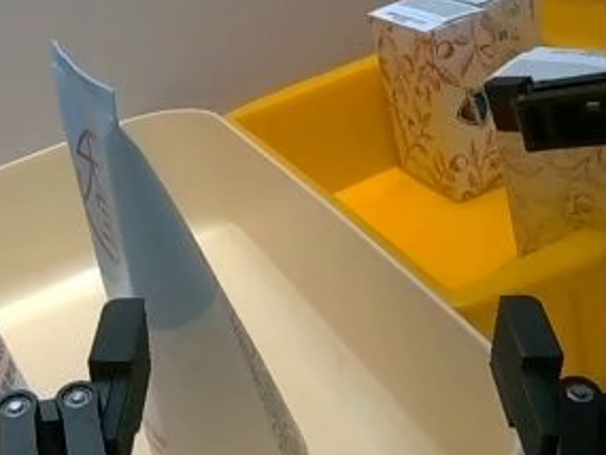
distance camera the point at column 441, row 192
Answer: 46.4 centimetres, roughly.
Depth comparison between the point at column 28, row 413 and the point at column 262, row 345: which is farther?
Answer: That's the point at column 262, row 345.
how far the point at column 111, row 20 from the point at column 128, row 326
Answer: roughly 31.6 centimetres
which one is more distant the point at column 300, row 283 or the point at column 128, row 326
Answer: I'd go with the point at column 300, row 283.
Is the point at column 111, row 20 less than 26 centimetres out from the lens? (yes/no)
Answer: No
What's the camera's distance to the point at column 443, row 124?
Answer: It's 43.0 centimetres away.
